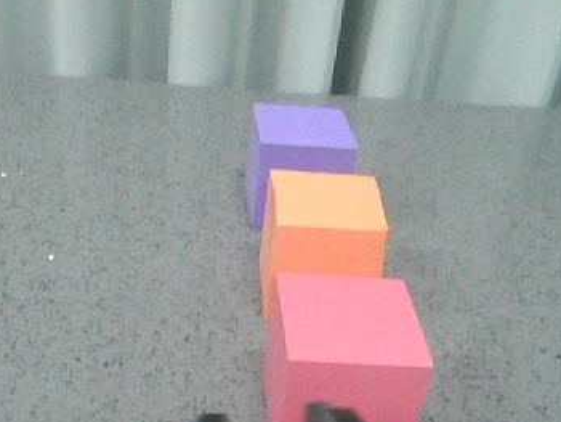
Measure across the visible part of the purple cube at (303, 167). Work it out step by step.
Physical size ≈ 6.5 cm
Edges: (249, 164), (354, 170)
Size in the image = √((354 − 249)² + (170 − 164)²) = 105 px
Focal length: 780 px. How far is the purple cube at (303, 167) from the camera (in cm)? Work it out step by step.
Distance from the camera = focal length × physical size ÷ size in the image = 780 × 6.5 ÷ 105 = 48.3 cm
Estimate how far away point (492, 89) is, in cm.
74.3
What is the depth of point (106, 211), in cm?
50.3
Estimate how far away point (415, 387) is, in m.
0.32
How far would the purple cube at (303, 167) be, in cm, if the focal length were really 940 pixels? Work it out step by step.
Distance from the camera = focal length × physical size ÷ size in the image = 940 × 6.5 ÷ 105 = 58.2 cm
